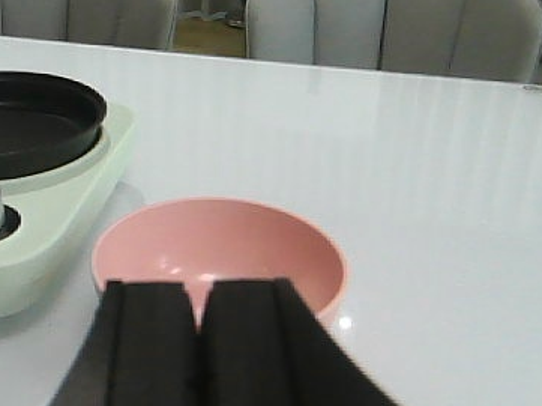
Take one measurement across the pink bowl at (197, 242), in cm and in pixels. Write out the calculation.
Actual size ≈ 13.1 cm
Edges: (94, 255), (347, 264)
Apparent size = √((347 - 94)² + (264 - 255)²) = 253 px
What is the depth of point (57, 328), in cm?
41.8
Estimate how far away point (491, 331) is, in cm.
42.5
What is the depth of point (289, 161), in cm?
63.4
